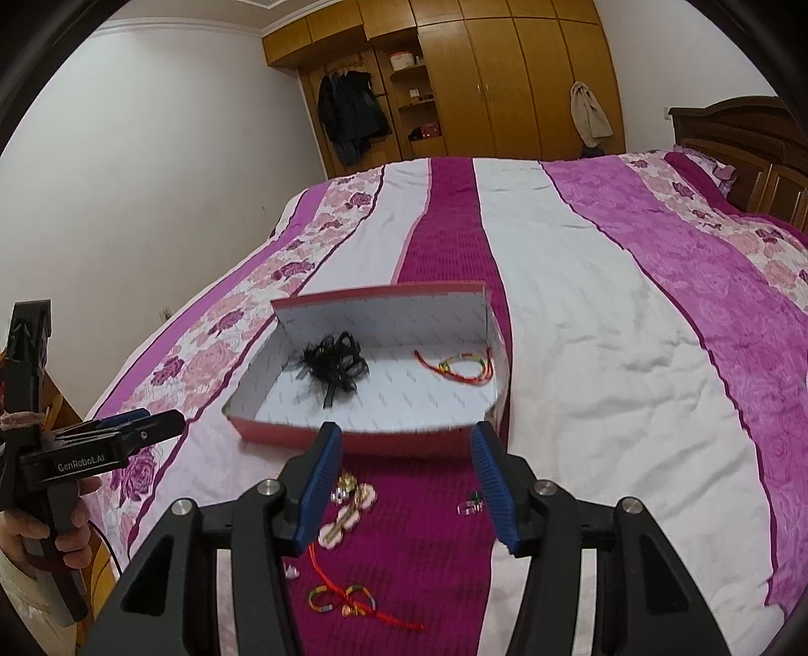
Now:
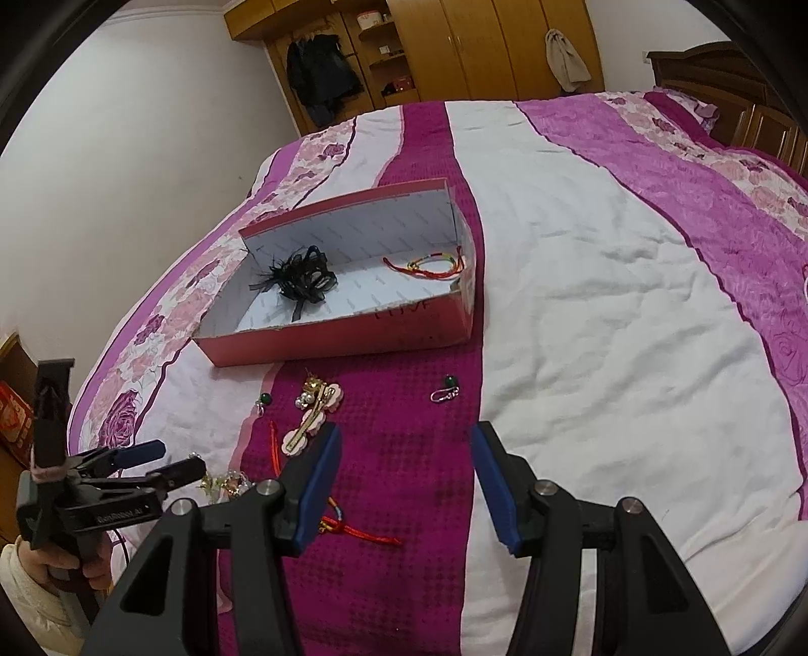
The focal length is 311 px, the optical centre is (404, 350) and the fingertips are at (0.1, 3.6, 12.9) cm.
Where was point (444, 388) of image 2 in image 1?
[470, 501]
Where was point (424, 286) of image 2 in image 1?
[454, 390]
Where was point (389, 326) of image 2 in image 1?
[425, 443]
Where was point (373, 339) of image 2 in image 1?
[409, 450]
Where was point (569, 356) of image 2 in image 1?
[583, 476]
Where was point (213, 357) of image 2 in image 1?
[242, 432]
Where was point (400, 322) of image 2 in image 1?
[435, 440]
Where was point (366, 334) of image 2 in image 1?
[403, 446]
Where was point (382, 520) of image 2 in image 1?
[409, 609]
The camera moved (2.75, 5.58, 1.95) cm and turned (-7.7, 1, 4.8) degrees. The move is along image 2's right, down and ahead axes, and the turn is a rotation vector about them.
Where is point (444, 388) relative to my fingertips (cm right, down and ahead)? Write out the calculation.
In image 1: (470, 501)
Lens distortion: too large to triangulate
Estimated depth ≈ 20.9 cm
Right of the camera = (x - centre x) * depth / focal length = (444 - 404) * 20.9 / 311 = 2.7 cm
Down from the camera = (y - centre y) * depth / focal length = (388 - 350) * 20.9 / 311 = 2.6 cm
From the fingertips = (right, down, depth) - fingertips = (2.7, 2.6, 20.9) - (0.1, 3.6, 12.9) = (2.6, -1.0, 8.0) cm
Between the fingers? no
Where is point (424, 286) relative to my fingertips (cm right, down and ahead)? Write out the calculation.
In image 1: (454, 390)
Lens distortion: small
With the camera's turn undone = (454, 390) rotated by (7.7, -1, -4.8) degrees = (449, 344)
Disparity in y = 344 - 286 = 58 px
Pixels from centre = 344 - 350 = -6 px
Depth = (focal length * move down - pixels from centre * move ahead) / disparity = (311 * 5.58 - (-6) * 1.95) / 58 = (1735.38 - (-11.7)) / 58 = 1747.08 / 58 = 30.1 cm
Right of the camera ≈ 2.0 cm
Down from the camera ≈ -6.4 cm
From the fingertips = (right, down, depth) - fingertips = (2.0, -6.4, 30.1) - (0.1, 3.6, 12.9) = (1.9, -10.0, 17.2) cm
Between the fingers? no
